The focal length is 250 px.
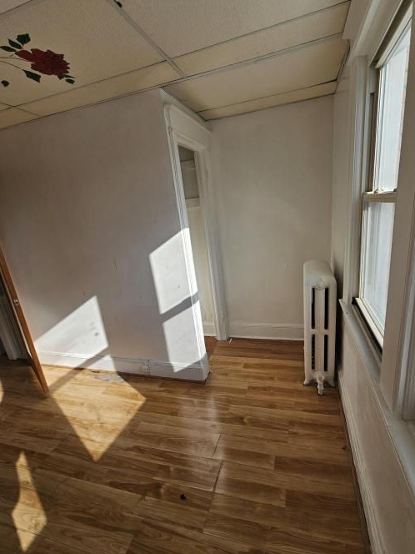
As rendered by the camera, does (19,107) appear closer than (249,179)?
Yes

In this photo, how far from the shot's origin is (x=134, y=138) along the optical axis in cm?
196

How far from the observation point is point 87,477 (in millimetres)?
1588

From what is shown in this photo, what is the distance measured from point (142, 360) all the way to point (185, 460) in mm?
1102

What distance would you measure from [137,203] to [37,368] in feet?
6.09

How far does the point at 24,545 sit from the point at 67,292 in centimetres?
185

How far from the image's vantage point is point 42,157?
226 cm

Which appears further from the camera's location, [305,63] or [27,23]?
[305,63]

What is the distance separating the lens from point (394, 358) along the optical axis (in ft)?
2.67

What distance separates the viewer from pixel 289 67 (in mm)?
1699

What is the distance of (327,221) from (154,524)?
2659 millimetres

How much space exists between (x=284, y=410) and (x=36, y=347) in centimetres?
279

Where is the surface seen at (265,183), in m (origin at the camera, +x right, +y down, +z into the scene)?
(0.60, -0.94, 2.54)

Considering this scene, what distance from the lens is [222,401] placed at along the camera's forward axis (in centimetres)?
208

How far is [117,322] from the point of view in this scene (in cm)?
250

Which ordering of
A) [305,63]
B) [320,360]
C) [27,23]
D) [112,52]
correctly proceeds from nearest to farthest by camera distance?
[27,23] < [112,52] < [305,63] < [320,360]

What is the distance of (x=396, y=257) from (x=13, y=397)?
329 centimetres

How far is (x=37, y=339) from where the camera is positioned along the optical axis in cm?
290

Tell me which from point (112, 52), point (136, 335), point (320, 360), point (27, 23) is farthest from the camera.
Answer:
point (136, 335)

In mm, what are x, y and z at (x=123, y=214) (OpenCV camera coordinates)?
(-701, -526, 2148)

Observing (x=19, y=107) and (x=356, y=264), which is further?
(x=19, y=107)

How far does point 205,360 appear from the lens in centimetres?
237

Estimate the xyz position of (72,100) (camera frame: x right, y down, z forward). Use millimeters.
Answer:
(-983, -1291, 1912)
